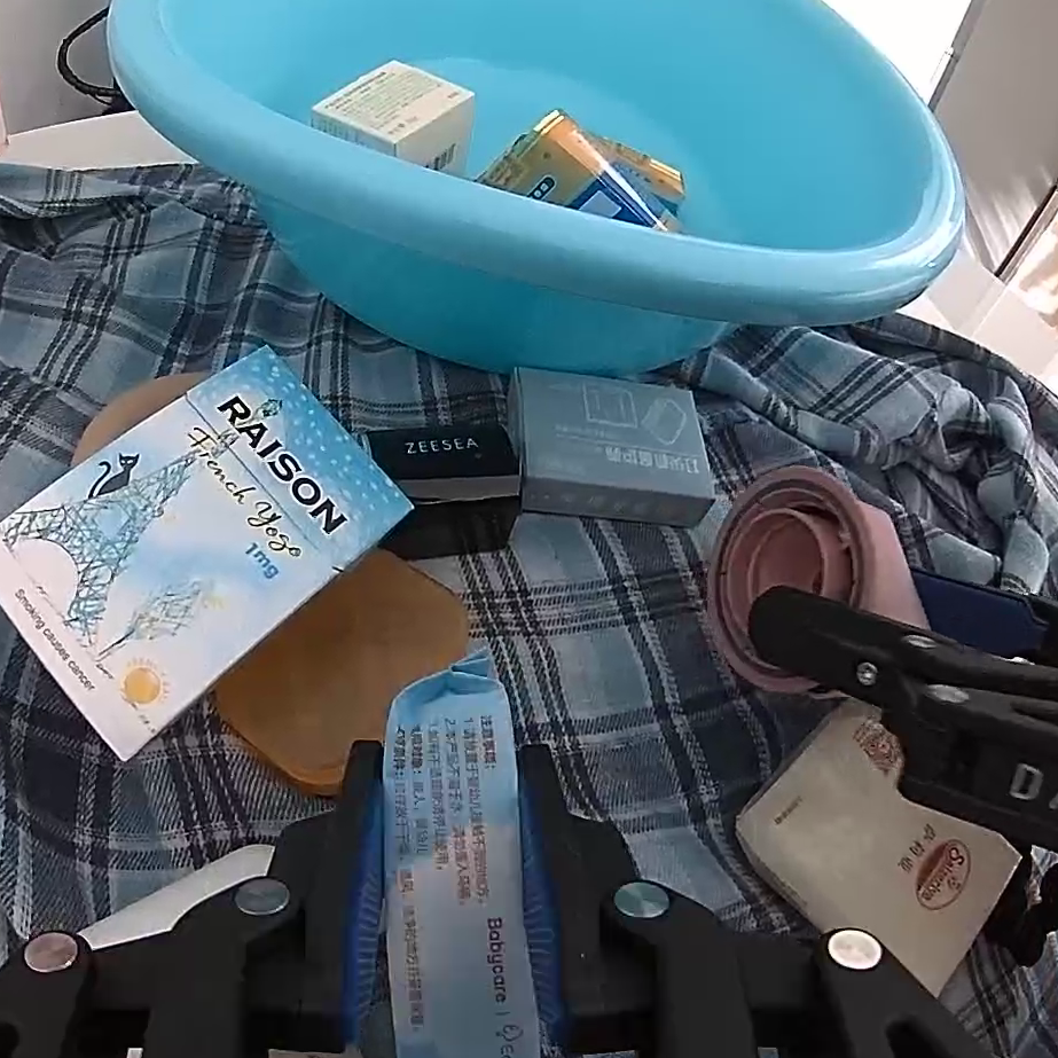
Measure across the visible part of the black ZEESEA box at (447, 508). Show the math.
Physical size ≈ 3.8 cm
Edges: (438, 424), (453, 555)
Apparent size = sqrt((453 - 438)^2 + (555 - 424)^2) = 132 px
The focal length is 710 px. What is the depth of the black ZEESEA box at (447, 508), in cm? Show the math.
Distance from the camera = focal length * physical size / apparent size = 710 * 3.8 / 132 = 20.4 cm
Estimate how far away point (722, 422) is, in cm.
24.8
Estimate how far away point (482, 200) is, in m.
0.125
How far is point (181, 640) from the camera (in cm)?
13.5
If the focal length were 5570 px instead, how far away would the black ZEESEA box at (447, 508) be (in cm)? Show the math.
Distance from the camera = focal length * physical size / apparent size = 5570 * 3.8 / 132 = 160.3 cm
